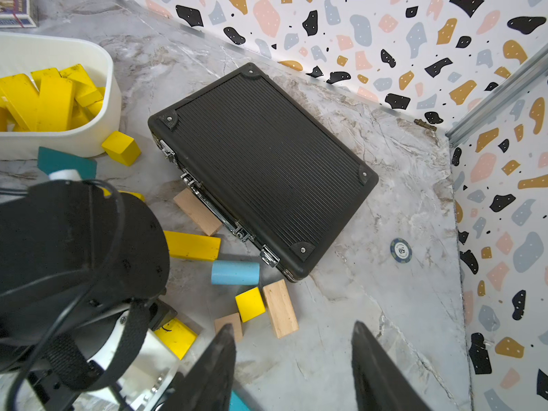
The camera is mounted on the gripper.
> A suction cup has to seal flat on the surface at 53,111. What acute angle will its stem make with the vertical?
19°.
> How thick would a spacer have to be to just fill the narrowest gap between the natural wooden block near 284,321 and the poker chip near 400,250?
19.8 cm.
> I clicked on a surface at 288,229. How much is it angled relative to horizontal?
2°.
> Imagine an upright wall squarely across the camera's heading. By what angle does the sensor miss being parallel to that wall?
65°.
